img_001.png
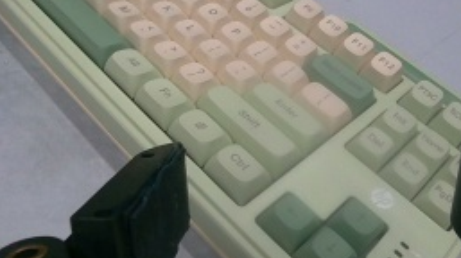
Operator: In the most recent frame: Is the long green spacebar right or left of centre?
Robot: Left.
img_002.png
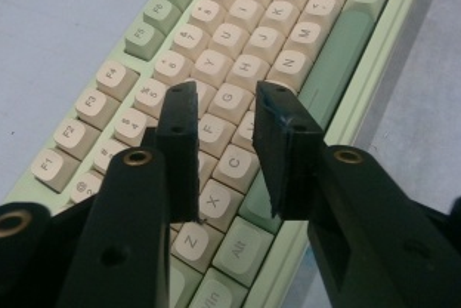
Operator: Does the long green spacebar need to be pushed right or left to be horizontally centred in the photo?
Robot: Left.
